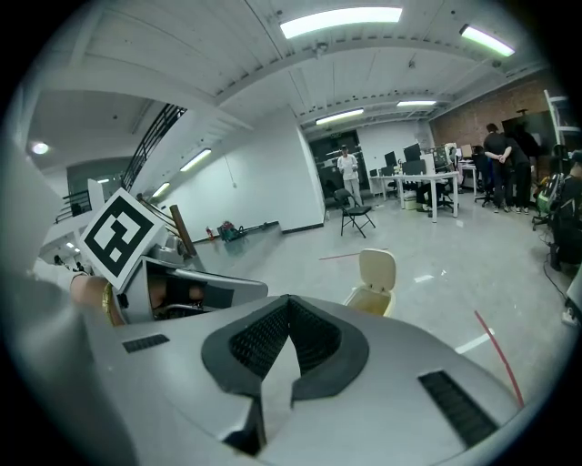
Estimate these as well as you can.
(1) What distance is the bin at (x=370, y=293) from the camera at?
[A] 0.64 m [B] 1.28 m [C] 0.32 m
Solution: A
(2) What distance is the spot at (x=261, y=127) from the camera at?
[A] 1.41 m [B] 2.71 m [C] 5.20 m [D] 0.73 m
Solution: B
(3) What distance is the spot at (x=265, y=265) from the camera at?
[A] 1.20 m [B] 3.55 m [C] 0.70 m [D] 2.07 m
Solution: D
(4) What distance is the spot at (x=409, y=255) from the camera at?
[A] 0.27 m [B] 0.57 m [C] 1.23 m [D] 2.64 m
Solution: C
(5) What distance is the spot at (x=407, y=166) from the camera at?
[A] 3.10 m [B] 0.74 m [C] 1.19 m [D] 1.92 m
Solution: D
